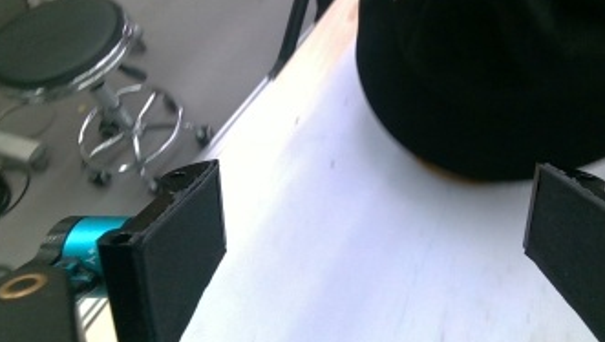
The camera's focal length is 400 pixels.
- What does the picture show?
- A black hat-like object sits on a white tabletop between dark gripper fingers, with a wheeled stool on the floor beyond.
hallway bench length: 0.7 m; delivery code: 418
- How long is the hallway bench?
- The hallway bench is 0.7 m long.
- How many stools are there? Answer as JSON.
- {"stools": 1}
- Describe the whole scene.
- A gripper with dark fingers and a shiny blue part is held over a white tabletop. A black object that looks like a hat rests on the table at the upper right. On the grey floor at the upper left is a round stool with a dark seat and a metal base on wheels.
- Is the camera closer to the spot at pixel (368,83) than to the hat near (525,55)?
- nope
